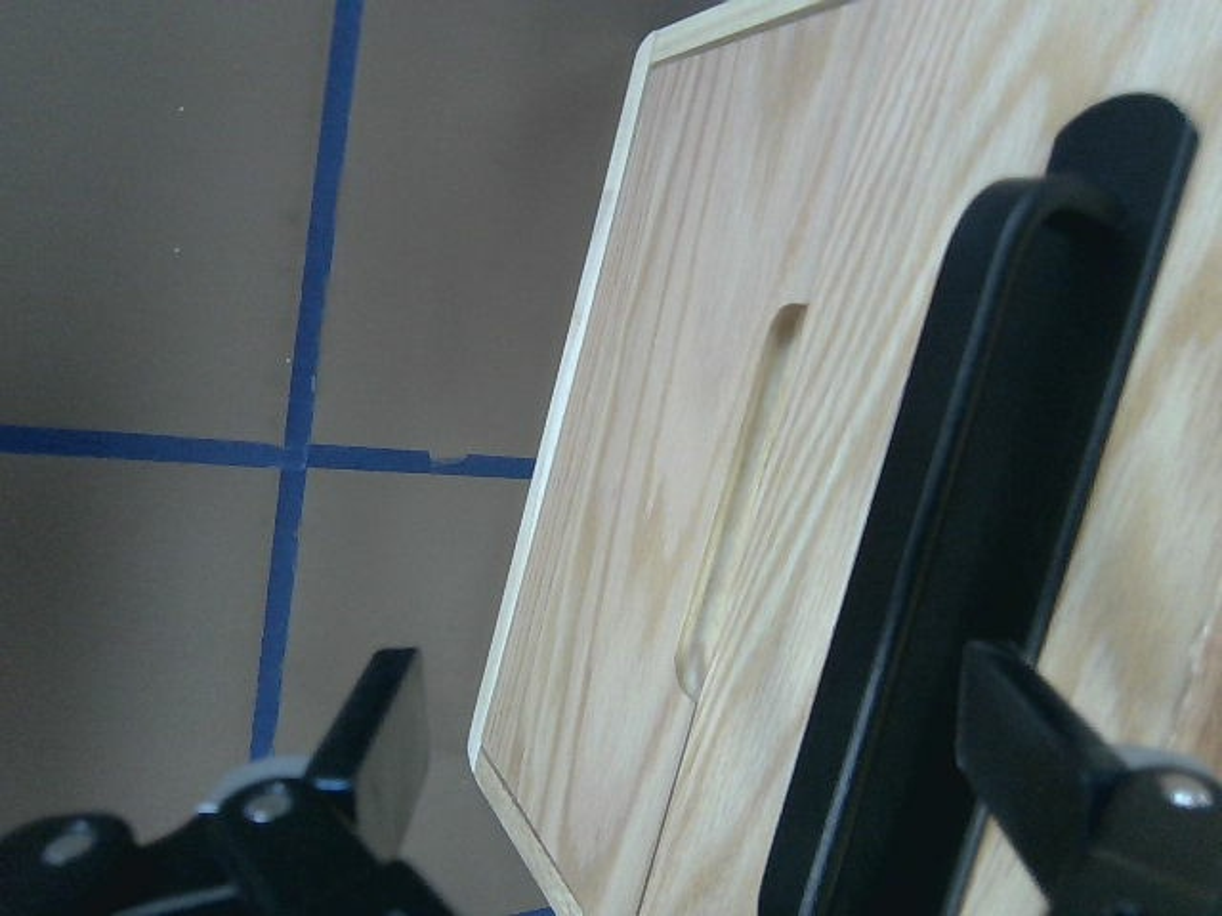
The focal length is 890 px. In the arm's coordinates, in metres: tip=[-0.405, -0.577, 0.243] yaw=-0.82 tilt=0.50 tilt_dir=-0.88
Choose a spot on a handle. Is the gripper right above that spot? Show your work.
Handle: at (957, 571)
Where the gripper would land: (384, 430)
Gap right in the picture ≈ 0.051 m
Gap up in the picture ≈ 0.014 m, after correcting for the viewing angle (in raw pixels, the point is below the landing spot)
Picture right, in the arm's axes = (cos(yaw), sin(yaw)) = (cos(-0.82), sin(-0.82)) = (0.682, -0.731)
Picture up, in the arm's axes = (-sin(yaw), cos(yaw)) = (0.731, 0.682)
Move = gap right × picture right + gap up × picture up = 0.051 × (0.682, -0.731) + 0.014 × (0.731, 0.682) = (0.045, -0.028) m
Target = tip + move = (-0.405, -0.577) + (0.045, -0.028) = (-0.360, -0.605) m
Length of the move = √(0.045² + (-0.028)²) = 0.053 m
Lined up (within 0.02 m)? 0.053 ≥ 0.02, so no
